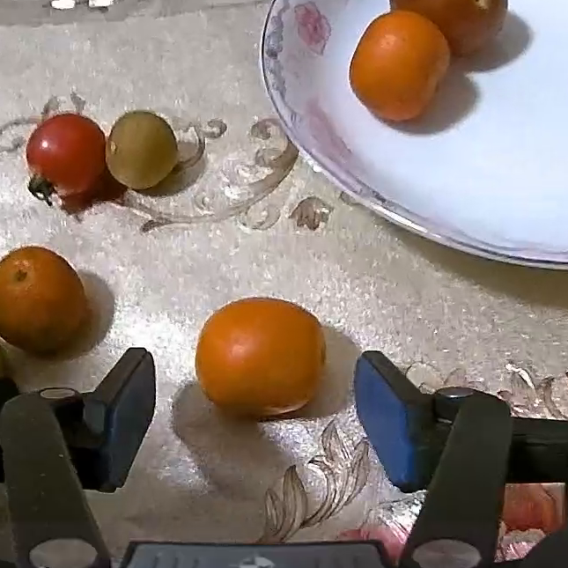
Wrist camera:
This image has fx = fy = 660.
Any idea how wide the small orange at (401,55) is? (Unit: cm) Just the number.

2.8

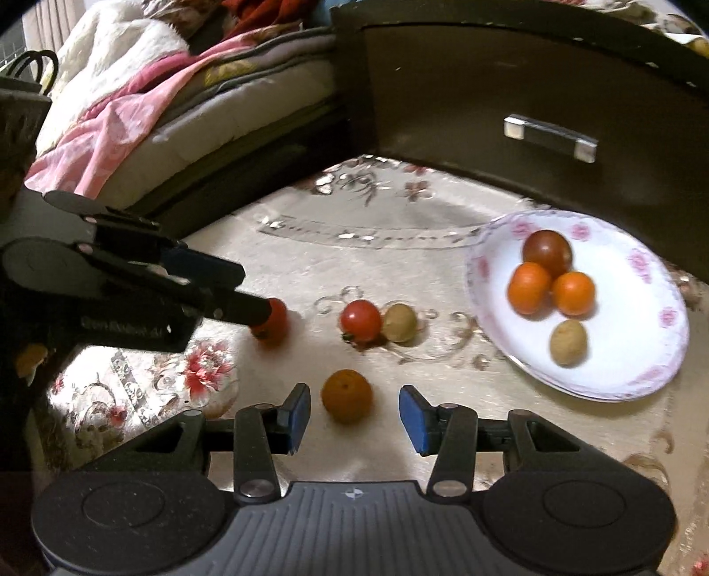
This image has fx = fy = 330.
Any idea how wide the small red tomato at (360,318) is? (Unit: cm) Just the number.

2.8

